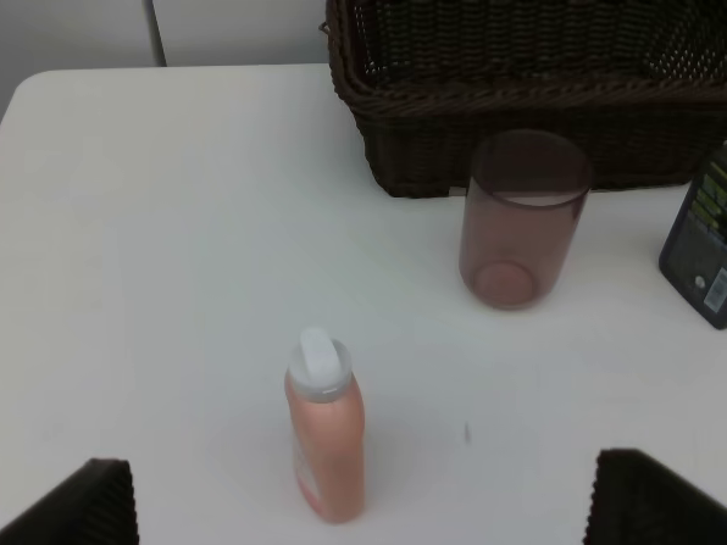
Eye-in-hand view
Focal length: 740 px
required lateral move for the tumbler = right
approach-axis distance from the jaw tips to the pink bottle = 16.9 cm
side offset from the fingertips to the pink bottle = left by 1.0 cm
